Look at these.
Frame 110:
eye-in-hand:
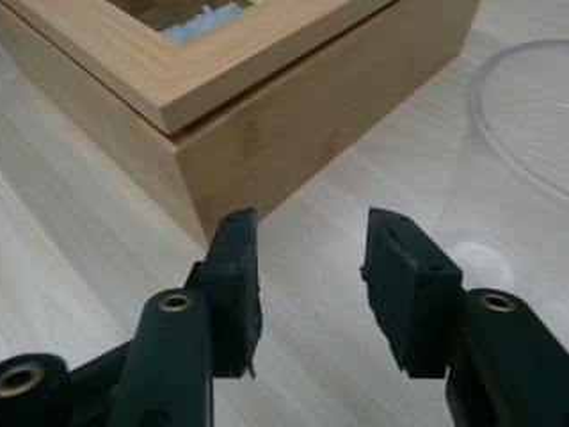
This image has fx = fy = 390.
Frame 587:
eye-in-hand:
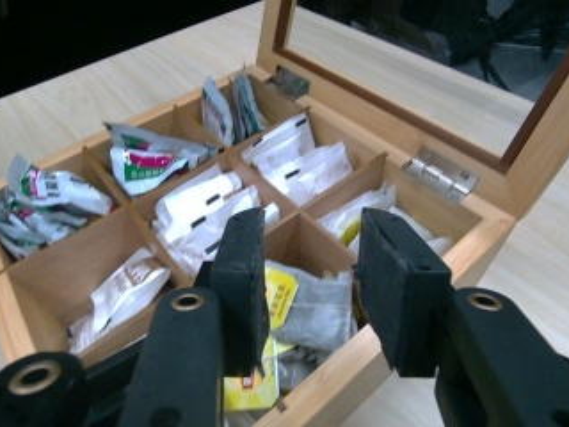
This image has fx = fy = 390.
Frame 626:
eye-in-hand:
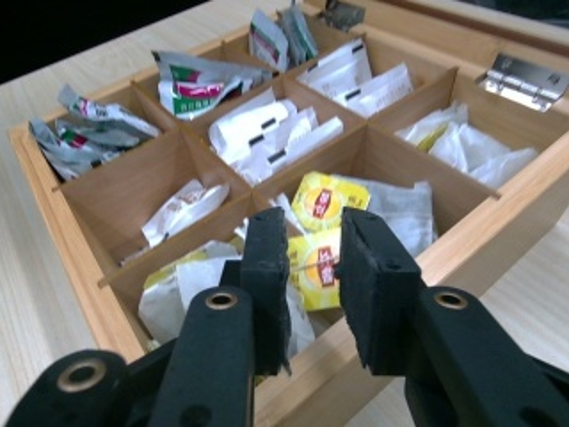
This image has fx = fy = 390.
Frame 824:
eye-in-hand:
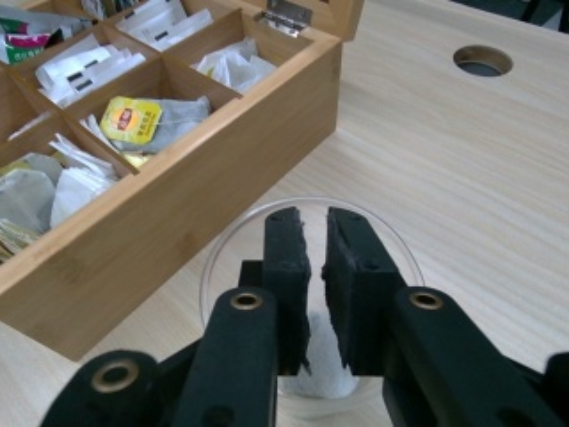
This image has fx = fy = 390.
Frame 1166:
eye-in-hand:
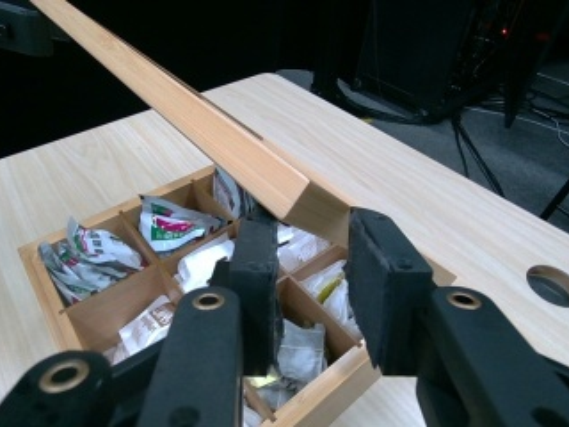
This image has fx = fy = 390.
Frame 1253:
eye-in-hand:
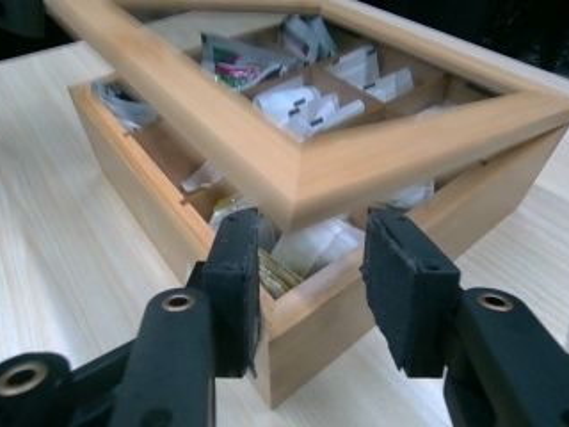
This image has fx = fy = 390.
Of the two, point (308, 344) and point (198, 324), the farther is point (308, 344).
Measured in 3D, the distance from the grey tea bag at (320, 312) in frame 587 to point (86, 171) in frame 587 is 18.3 centimetres.
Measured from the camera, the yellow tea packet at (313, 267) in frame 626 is 14.1 centimetres away.
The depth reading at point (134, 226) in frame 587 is 22.9 centimetres.
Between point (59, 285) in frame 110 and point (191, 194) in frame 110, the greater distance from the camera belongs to point (59, 285) in frame 110.
